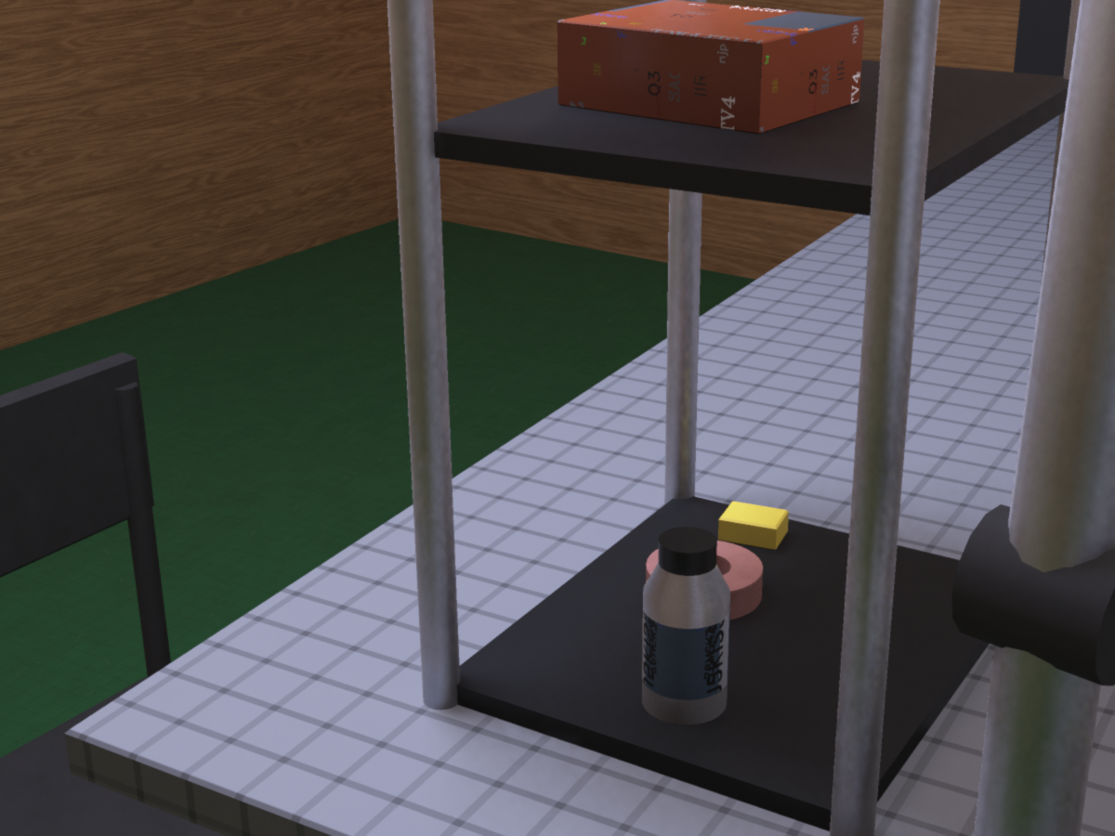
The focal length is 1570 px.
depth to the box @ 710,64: 73.5 centimetres
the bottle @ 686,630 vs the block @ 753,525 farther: The block
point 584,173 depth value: 70.7 centimetres
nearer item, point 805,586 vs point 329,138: Point 805,586
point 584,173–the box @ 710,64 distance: 8.5 centimetres
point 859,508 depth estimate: 67.9 centimetres
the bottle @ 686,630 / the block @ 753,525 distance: 21.5 centimetres
